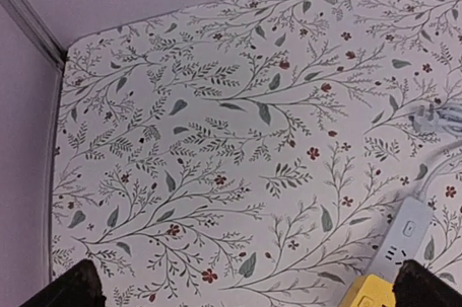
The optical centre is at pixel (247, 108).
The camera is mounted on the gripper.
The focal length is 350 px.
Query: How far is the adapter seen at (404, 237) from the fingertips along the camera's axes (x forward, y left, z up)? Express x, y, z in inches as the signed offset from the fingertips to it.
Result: 10.3, -7.2, -3.9
